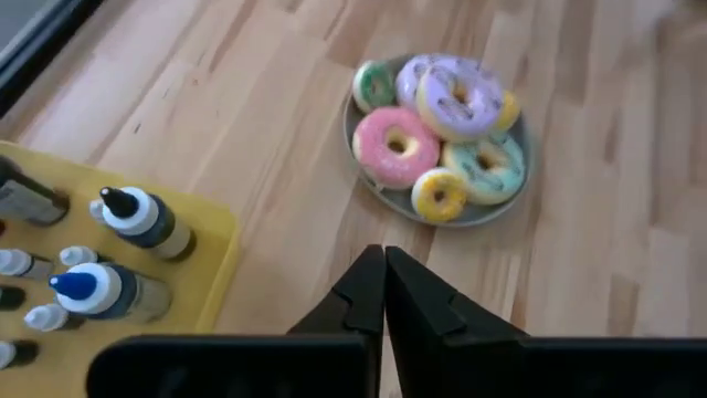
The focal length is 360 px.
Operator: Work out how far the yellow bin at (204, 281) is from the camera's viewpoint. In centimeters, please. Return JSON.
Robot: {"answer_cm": 29.7}
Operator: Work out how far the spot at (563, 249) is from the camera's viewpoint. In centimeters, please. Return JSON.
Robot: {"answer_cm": 35.4}
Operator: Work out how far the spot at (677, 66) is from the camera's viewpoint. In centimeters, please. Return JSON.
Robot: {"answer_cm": 46.6}
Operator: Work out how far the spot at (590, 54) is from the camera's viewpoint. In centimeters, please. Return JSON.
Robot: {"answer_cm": 45.3}
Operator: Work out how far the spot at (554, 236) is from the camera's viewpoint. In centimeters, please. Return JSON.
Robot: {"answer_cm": 35.8}
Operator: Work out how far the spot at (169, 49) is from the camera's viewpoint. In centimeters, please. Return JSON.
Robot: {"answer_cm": 36.8}
